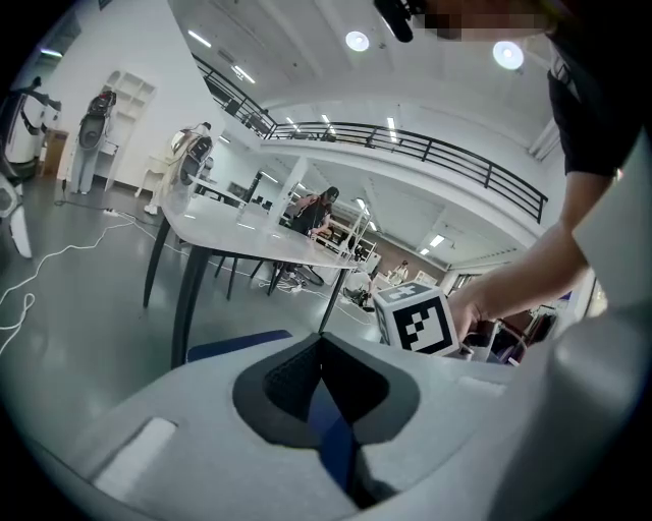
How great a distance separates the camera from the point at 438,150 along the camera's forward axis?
2346 mm

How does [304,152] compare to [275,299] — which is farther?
[304,152]

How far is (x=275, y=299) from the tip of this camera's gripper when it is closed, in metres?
1.597

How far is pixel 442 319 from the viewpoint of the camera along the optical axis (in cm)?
12.6

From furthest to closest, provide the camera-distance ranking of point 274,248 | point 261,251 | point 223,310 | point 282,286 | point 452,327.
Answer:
point 282,286
point 223,310
point 274,248
point 261,251
point 452,327

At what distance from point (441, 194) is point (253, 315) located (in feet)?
10.435

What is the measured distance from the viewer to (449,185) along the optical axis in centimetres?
207.0

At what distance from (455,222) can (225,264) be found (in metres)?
4.792

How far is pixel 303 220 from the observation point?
7.022 ft

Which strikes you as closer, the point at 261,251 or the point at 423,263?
the point at 261,251

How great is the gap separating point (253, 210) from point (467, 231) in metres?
4.701

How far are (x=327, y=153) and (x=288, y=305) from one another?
3.519 metres

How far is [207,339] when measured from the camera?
715mm

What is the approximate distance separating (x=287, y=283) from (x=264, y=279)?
1.214ft

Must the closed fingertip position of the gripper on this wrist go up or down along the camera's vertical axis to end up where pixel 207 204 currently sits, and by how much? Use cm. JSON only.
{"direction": "up", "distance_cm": 28.3}

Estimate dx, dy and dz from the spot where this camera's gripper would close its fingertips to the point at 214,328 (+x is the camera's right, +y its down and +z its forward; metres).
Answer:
(-0.726, 0.395, 0.711)

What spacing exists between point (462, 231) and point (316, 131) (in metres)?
5.090

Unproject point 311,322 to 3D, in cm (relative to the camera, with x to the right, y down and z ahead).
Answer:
(-14.6, 65.2, 151.8)

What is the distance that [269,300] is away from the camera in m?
1.473

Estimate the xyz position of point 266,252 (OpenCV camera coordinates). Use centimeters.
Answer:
(-14.1, -1.5, 35.3)

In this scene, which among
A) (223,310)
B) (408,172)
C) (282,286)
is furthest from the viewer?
(408,172)

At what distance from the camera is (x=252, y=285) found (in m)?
1.565

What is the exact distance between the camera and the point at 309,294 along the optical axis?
2.145 meters

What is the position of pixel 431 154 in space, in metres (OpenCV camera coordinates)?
(2.169, -2.158, 2.407)

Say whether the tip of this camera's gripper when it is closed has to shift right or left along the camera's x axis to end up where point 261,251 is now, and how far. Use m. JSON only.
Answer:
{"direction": "left", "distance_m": 0.155}

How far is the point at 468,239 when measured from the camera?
3.383 metres

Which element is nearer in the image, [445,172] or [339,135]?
[445,172]
